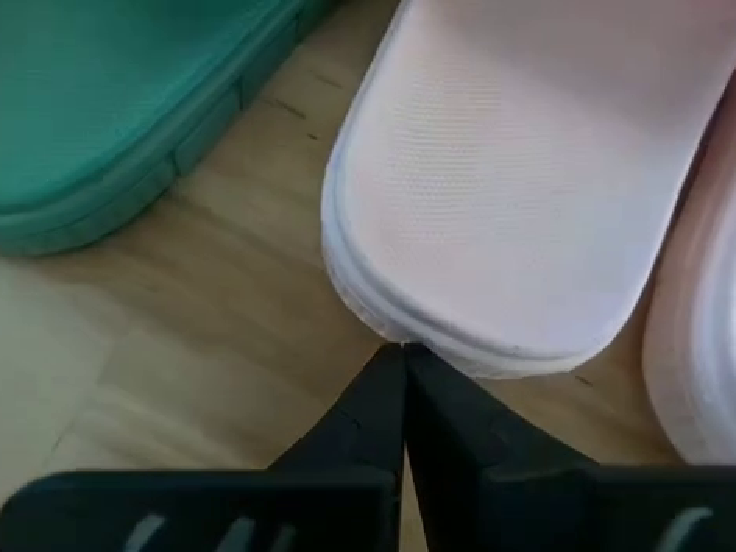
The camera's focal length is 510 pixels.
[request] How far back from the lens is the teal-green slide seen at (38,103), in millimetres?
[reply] 107
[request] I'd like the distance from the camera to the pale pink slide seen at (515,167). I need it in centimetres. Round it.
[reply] 11
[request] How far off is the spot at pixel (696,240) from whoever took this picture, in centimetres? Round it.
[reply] 13
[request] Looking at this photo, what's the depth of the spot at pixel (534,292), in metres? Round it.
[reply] 0.11
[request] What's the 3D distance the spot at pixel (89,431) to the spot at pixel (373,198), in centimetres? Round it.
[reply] 9
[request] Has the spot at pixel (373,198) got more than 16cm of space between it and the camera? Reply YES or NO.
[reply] NO.
